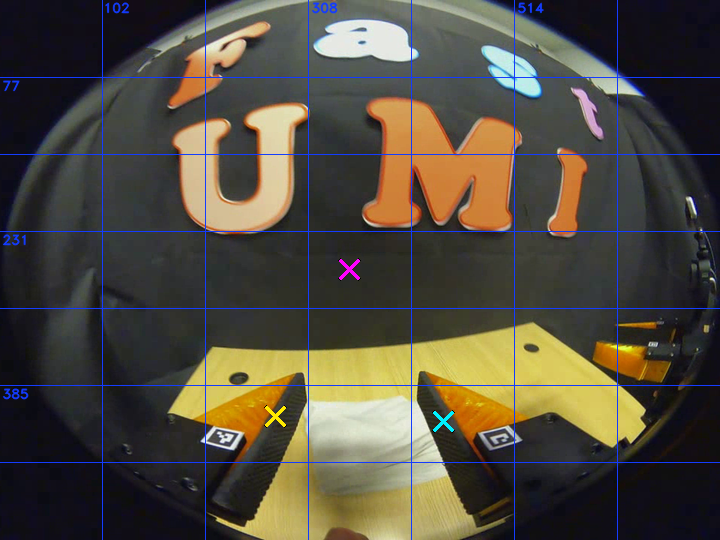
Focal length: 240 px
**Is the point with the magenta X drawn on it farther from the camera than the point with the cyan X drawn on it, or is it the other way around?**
The point with the magenta X drawn on it.

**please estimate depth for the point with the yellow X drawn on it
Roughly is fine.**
Roughly 0.09m.

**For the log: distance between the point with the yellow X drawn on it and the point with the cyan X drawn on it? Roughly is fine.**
Roughly 0.08m.

